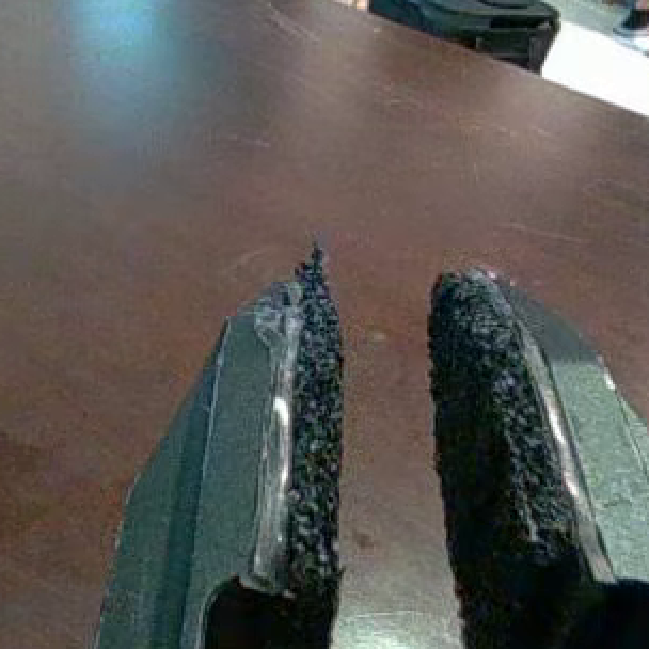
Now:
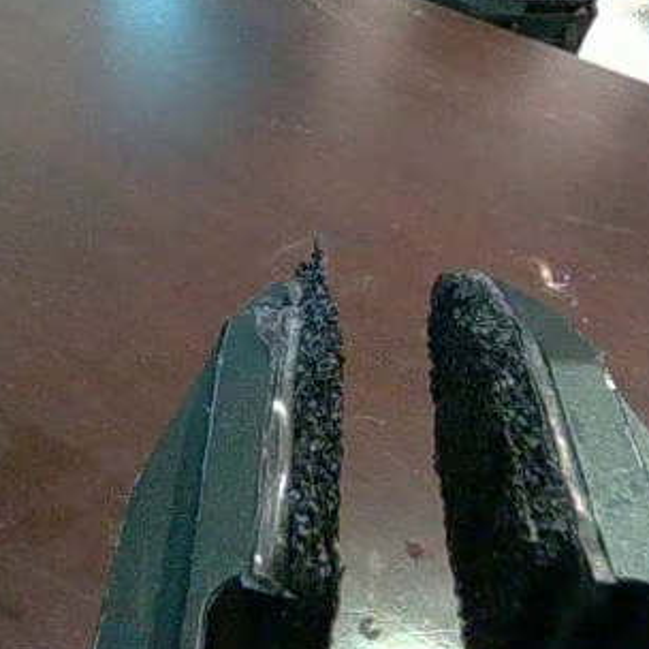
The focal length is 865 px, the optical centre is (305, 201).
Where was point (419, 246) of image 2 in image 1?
[373, 255]
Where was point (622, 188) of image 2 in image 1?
[570, 199]
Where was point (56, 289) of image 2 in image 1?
[22, 299]
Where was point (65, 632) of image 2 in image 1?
[29, 620]
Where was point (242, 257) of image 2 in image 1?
[202, 267]
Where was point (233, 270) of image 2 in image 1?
[194, 279]
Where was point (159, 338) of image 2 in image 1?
[121, 345]
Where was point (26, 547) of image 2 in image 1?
out of view
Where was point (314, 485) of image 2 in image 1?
on the gripper
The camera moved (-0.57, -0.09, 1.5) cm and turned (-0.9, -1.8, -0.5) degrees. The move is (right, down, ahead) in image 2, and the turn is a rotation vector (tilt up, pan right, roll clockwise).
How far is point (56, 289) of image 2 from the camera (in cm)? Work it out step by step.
Same point in image 1: (22, 299)
Lens distortion: small
Corrected for the turn = (22, 299) rotated by (0.9, 1.8, 0.5) degrees = (51, 282)
Parallax in y = 282 - 289 = -7 px, too small to triangulate
Depth by eye ≈ 28.9 cm
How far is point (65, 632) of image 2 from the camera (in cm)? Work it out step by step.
Same point in image 1: (29, 620)
Lens distortion: small
Corrected for the turn = (29, 620) rotated by (0.9, 1.8, 0.5) degrees = (57, 597)
Parallax in y = 597 - 632 = -35 px
Pixels from centre = 597 - 201 = 396 px
Depth = (focal length * move down - pixels from centre * move ahead) / parallax = (865 * (-0.09) - 396 * 1.5) / (-35) = (-77.85 - 594) / (-35) = -671.85 / (-35) = 19.2 cm
